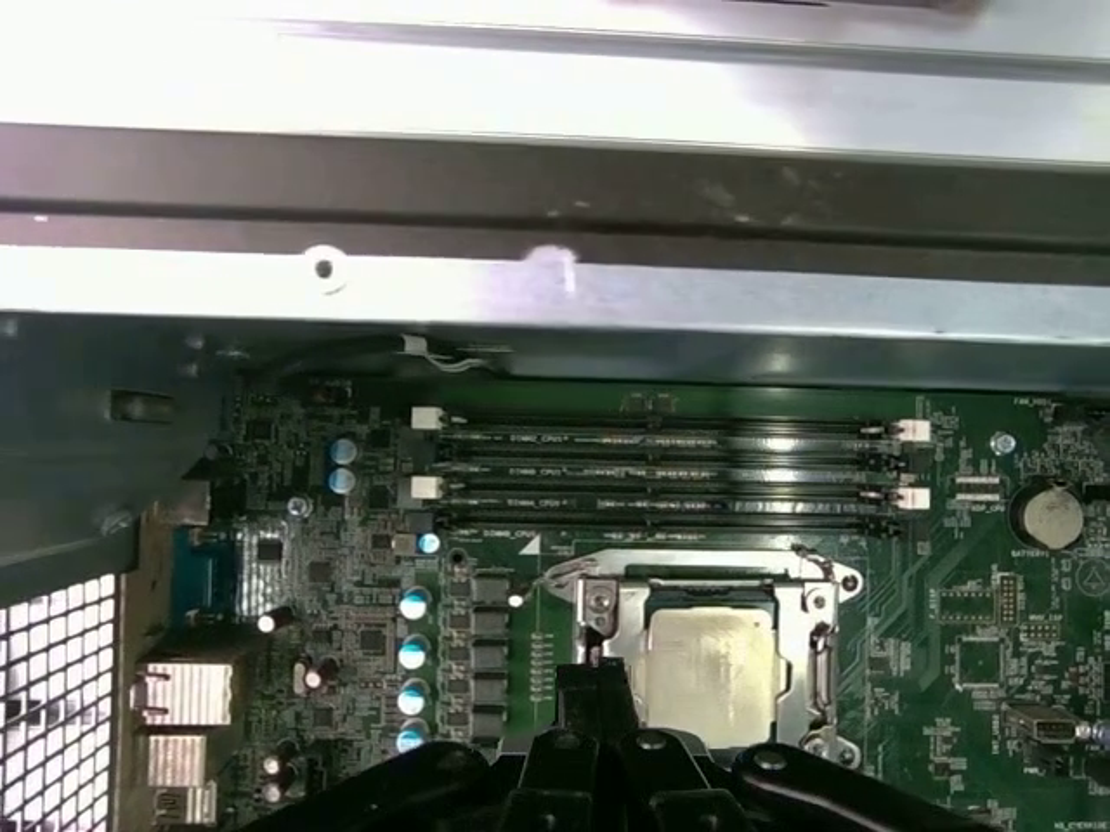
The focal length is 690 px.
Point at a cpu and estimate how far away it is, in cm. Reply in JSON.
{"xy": [710, 666], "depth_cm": 21.1}
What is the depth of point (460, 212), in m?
0.069
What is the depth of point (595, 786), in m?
0.099
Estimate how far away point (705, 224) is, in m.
0.070
